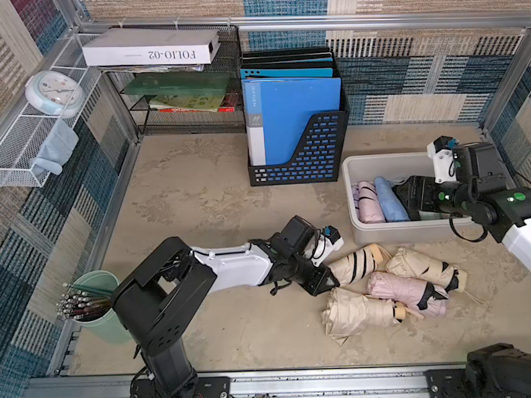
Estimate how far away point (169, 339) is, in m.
0.479
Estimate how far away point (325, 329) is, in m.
0.818
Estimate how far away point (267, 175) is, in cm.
105.7
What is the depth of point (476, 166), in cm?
59.0
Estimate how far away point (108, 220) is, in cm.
108.0
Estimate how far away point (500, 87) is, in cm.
112.9
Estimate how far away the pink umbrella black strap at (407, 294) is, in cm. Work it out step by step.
Physical span ~ 18.5 cm
Edges: (366, 285), (448, 303)
Span in the image = sqrt((448 - 366)**2 + (303 - 285)**2) = 84 px
Focal length ~ 370 px
Distance = focal length * physical span / span in the image = 370 * 18.5 / 84 = 81.5 cm
